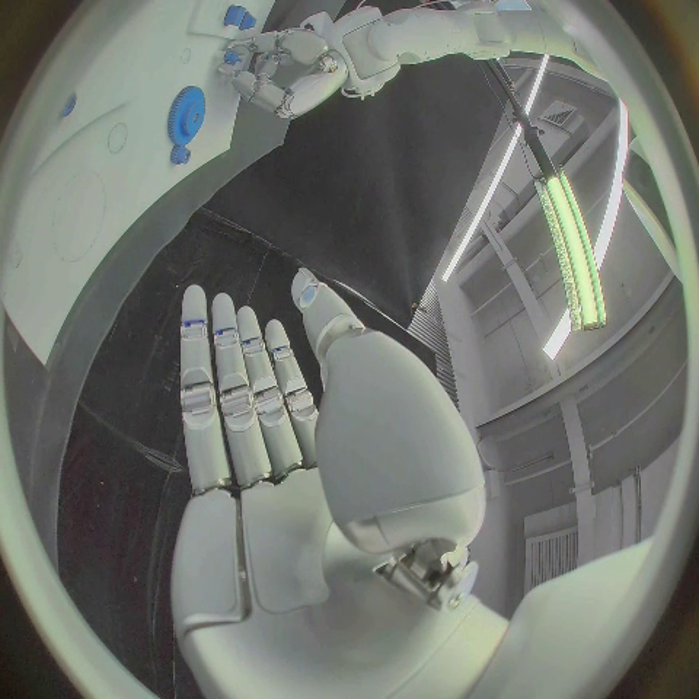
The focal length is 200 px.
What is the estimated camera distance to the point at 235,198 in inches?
28.80

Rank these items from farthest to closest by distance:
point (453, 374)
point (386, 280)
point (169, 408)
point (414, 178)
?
point (453, 374) > point (386, 280) > point (414, 178) > point (169, 408)

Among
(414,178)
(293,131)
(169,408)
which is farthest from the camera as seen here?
(414,178)

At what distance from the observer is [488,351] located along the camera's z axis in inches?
83.77

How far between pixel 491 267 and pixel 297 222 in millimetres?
2716

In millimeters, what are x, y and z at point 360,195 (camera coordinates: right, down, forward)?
(83, -565, 800)

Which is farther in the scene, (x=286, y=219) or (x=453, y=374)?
(x=453, y=374)

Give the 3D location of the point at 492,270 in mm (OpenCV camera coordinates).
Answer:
(2094, -878, 2174)

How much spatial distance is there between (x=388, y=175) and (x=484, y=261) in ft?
8.05

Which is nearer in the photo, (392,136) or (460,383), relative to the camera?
(392,136)

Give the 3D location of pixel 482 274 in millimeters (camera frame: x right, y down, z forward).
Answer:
(2031, -863, 2338)

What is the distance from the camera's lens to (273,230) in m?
0.84

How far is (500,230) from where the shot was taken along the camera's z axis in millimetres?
2094

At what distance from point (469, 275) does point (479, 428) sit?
191.6 cm

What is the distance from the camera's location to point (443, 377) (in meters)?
1.44

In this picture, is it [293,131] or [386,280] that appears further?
[386,280]

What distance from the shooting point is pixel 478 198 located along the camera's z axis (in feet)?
7.53

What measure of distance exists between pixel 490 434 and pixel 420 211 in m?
1.74

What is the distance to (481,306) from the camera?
2338 millimetres

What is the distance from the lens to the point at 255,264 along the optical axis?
0.83 m

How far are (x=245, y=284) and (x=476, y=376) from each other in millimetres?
2186

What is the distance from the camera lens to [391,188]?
79.4cm

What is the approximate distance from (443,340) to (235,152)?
1809 mm
